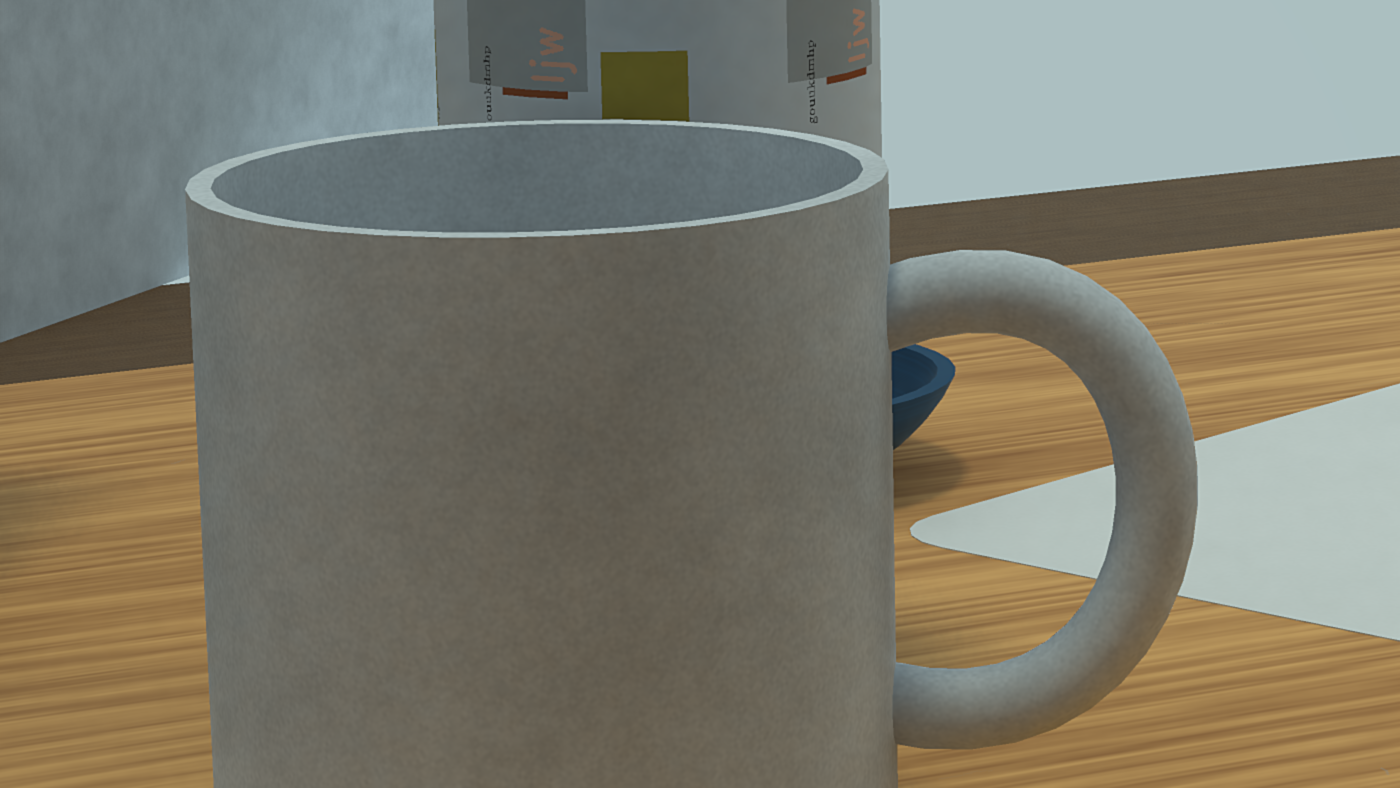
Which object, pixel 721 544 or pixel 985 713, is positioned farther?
pixel 985 713

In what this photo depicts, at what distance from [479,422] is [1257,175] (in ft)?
17.645

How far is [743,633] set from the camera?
0.530 metres

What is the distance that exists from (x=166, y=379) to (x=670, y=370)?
36.1 centimetres

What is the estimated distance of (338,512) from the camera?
20.74 inches

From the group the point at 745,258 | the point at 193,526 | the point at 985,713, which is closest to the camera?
the point at 745,258

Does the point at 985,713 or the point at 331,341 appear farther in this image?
the point at 985,713

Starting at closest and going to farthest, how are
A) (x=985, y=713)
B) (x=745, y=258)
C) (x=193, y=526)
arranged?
1. (x=745, y=258)
2. (x=985, y=713)
3. (x=193, y=526)

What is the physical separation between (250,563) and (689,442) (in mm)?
56

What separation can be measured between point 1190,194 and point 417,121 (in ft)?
3.195

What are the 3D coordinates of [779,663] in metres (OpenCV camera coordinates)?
(0.009, 0.031, 0.534)

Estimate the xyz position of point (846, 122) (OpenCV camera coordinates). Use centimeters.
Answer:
(1.9, -3.6, 61.2)

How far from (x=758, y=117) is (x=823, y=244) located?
7.4 centimetres

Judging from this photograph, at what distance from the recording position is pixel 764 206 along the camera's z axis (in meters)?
0.583

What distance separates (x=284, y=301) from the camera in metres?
0.526

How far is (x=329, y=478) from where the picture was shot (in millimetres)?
527

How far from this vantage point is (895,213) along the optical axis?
5634 millimetres

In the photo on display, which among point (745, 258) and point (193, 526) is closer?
point (745, 258)

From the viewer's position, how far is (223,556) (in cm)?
54.5

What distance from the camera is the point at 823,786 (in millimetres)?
543

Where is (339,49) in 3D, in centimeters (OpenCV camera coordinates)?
(-43.9, -41.9, 564.1)

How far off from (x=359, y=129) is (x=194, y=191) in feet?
16.976

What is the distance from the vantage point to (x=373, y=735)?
53.1cm
